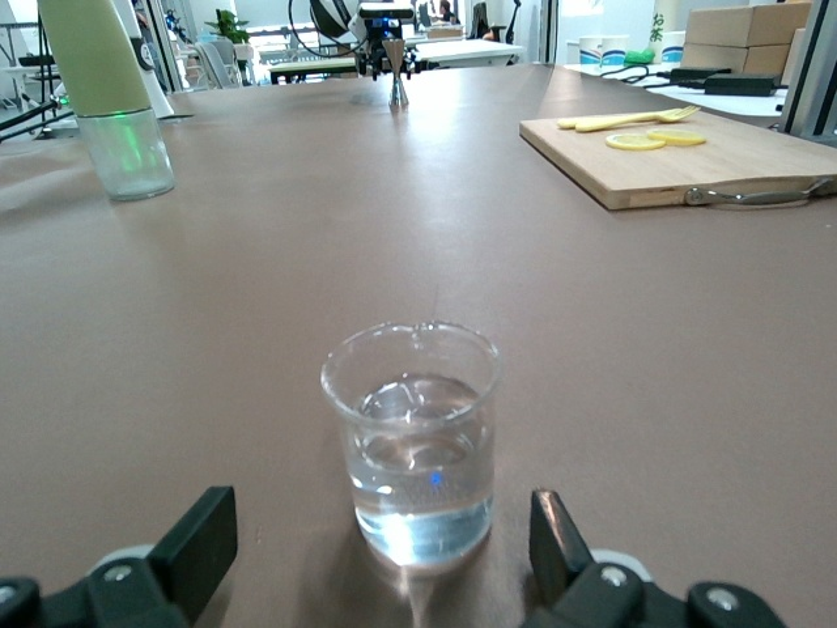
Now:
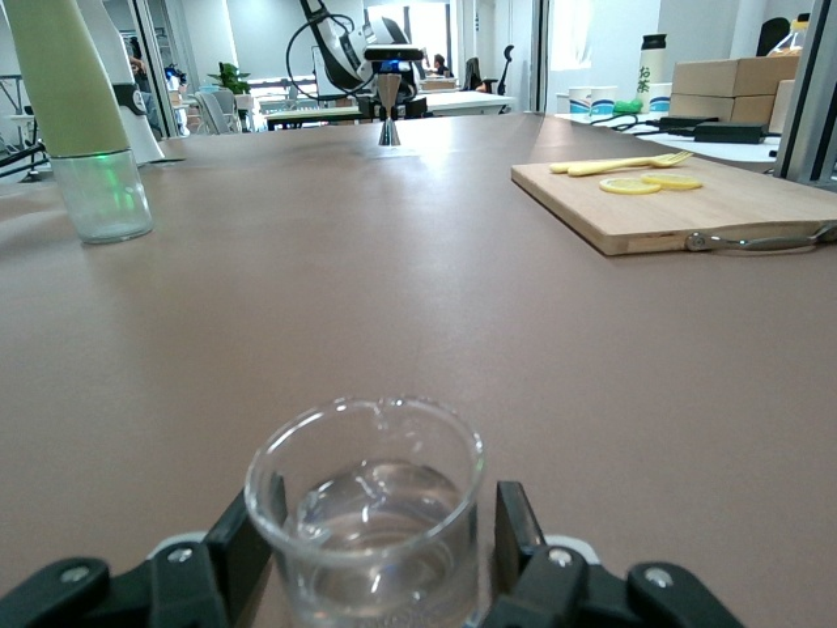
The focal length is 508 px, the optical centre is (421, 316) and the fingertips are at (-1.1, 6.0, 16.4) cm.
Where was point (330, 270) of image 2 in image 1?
[349, 224]
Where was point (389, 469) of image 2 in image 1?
[425, 383]
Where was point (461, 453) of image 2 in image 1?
[482, 365]
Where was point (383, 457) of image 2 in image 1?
[420, 371]
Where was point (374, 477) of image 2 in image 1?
[415, 389]
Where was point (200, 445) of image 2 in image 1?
[247, 382]
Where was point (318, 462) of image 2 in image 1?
[369, 374]
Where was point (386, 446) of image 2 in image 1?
[422, 362]
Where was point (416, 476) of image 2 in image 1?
[447, 390]
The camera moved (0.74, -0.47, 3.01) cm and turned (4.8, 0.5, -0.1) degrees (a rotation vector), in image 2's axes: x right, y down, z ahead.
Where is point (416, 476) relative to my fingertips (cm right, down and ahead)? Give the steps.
Match in image 1: (447, 390)
Lens distortion: small
Without the rotation = (447, 390) rotated by (-4.8, -0.5, 0.1) degrees = (443, 434)
Shift in y = 434 - 476 = -42 px
Pixels from centre = 434 - 316 = 118 px
Depth = (focal length * move down - pixels from centre * move ahead) / shift = (508 * (-0.47) - 118 * 3.01) / (-42) = (-238.76 - 355.18) / (-42) = -593.94 / (-42) = 14.1 cm
Right of the camera = (x - centre x) * depth / focal length = (416 - 421) * 14.1 / 508 = -0.1 cm
Down from the camera = (y - centre y) * depth / focal length = (476 - 316) * 14.1 / 508 = 4.4 cm
From the fingertips = (right, down, depth) - fingertips = (-0.1, 4.4, 14.1) - (-1.1, 6.0, 16.4) = (1.0, -1.6, -2.3) cm
Between the fingers? maybe
